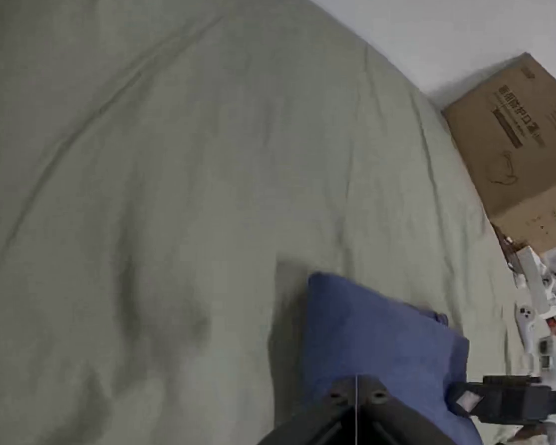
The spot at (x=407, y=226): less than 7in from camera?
no
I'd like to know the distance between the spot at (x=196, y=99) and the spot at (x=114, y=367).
about 9.1in
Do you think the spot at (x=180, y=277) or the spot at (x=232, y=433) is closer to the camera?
the spot at (x=232, y=433)
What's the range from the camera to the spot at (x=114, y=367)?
about 5.1in
